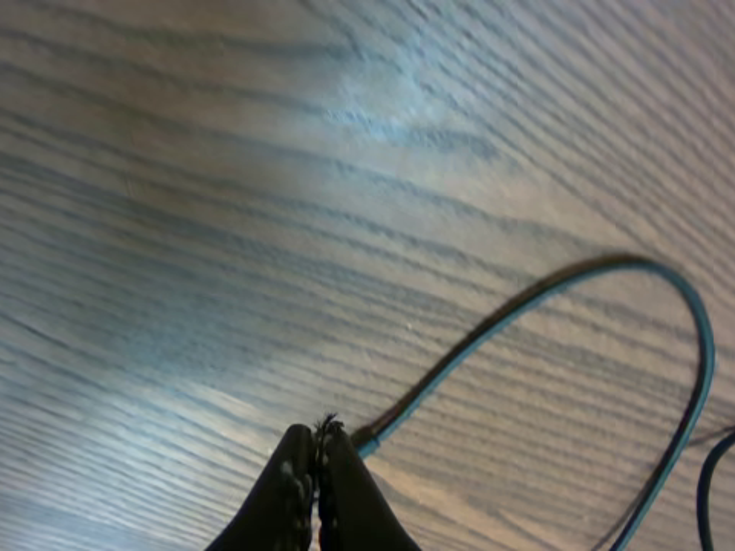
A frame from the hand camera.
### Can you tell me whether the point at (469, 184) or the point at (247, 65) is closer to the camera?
point at (247, 65)

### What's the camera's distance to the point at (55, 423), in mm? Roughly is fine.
162

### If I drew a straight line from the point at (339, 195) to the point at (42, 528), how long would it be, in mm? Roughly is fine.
168

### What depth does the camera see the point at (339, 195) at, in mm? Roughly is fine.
154

